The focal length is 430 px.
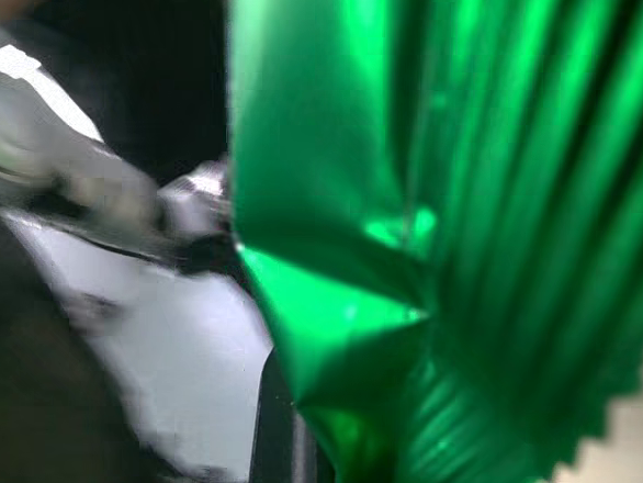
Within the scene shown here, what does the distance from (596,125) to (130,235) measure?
13.04 inches

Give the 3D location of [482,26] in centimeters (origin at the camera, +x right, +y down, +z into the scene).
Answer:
(1.6, -2.1, 4.2)

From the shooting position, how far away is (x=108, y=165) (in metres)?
0.306

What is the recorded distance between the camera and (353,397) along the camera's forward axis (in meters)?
0.054

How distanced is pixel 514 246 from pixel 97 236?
322mm

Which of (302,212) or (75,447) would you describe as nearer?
(302,212)

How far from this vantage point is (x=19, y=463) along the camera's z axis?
0.166 m

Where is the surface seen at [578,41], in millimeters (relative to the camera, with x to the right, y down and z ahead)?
(25, -19, 42)

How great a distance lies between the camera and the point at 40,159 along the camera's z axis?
0.810 ft

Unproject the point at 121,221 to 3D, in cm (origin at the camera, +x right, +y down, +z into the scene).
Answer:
(-14.7, -1.5, 31.4)

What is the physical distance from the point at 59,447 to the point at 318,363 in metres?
0.187

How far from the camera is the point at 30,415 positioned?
178 mm

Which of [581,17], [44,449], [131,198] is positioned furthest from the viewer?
[131,198]

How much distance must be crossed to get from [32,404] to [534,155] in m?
0.215

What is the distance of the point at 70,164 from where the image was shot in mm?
272

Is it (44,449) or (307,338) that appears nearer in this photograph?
(307,338)

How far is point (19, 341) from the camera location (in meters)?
0.190

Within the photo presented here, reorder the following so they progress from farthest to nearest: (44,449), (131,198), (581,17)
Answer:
(131,198) → (44,449) → (581,17)

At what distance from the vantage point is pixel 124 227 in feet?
1.043

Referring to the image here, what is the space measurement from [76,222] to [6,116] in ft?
0.267

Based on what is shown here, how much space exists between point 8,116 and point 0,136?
0.038ft

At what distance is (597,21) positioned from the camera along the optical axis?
4.2cm
